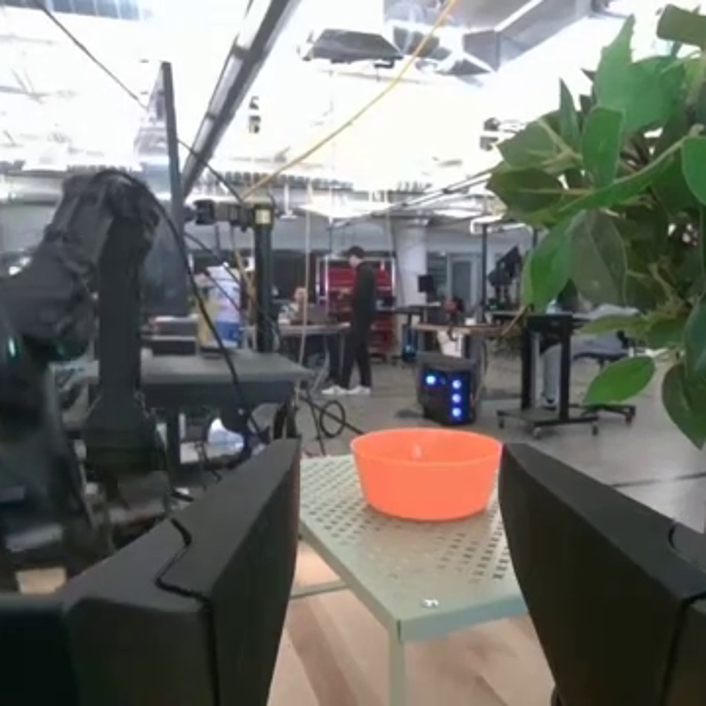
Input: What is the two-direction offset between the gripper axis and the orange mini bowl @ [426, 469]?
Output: 2 in right / 7 in down
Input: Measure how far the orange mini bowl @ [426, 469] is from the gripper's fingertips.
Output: approximately 13 in
